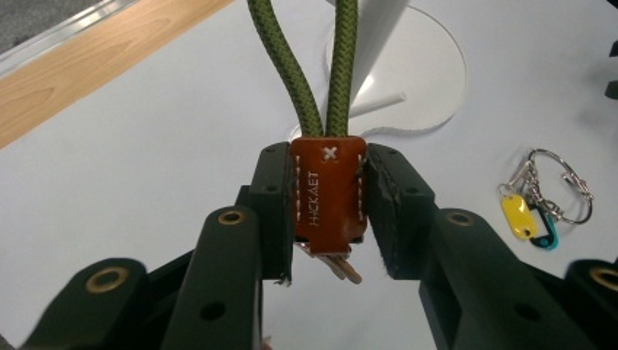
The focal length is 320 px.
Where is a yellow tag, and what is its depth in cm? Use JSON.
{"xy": [518, 215], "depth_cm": 33.1}
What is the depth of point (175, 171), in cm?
29.9
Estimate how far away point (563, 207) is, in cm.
35.3
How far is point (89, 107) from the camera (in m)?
0.30
